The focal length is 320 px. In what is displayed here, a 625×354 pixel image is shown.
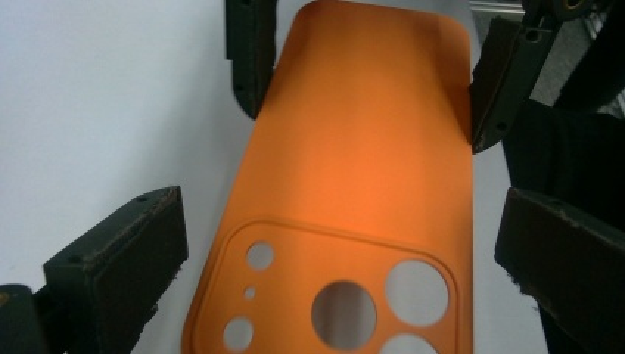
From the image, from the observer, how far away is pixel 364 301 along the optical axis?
155 mm

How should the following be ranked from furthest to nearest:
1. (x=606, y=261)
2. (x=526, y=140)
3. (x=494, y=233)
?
(x=526, y=140) → (x=494, y=233) → (x=606, y=261)

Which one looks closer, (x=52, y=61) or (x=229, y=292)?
(x=229, y=292)

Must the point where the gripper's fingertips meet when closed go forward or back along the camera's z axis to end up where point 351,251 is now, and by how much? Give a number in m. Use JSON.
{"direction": "back", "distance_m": 0.024}

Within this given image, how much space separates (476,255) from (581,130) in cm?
25.8

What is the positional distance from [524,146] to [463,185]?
267 millimetres

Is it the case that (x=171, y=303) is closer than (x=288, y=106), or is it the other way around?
(x=288, y=106)

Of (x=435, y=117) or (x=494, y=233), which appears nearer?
(x=435, y=117)

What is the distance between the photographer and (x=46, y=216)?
169mm

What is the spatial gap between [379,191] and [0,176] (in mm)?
210

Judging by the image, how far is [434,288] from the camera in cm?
15.9

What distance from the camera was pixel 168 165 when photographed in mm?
183

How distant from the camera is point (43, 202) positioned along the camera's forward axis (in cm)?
17.2

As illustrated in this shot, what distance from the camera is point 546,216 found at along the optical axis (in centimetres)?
7.3

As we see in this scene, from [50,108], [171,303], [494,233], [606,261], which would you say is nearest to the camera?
[606,261]

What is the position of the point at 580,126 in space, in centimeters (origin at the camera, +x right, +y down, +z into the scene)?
(27.5, -5.3, 32.6)

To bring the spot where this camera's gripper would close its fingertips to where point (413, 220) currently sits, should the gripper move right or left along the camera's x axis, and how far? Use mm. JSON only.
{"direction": "right", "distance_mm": 20}

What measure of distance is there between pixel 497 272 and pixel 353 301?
0.253 ft

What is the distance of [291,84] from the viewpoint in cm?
12.1

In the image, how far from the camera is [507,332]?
0.152 m

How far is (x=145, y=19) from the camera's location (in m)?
0.231

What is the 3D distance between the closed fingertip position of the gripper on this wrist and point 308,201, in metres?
0.020

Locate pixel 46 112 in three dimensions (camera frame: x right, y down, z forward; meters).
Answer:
(-0.165, -0.040, 0.196)

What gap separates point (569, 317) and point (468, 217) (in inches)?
1.30

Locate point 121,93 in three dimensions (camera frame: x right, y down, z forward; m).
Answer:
(-0.122, -0.054, 0.203)

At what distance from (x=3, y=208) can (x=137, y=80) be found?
102mm

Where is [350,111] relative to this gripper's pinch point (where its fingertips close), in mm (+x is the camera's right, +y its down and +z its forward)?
(4, -31, 1)
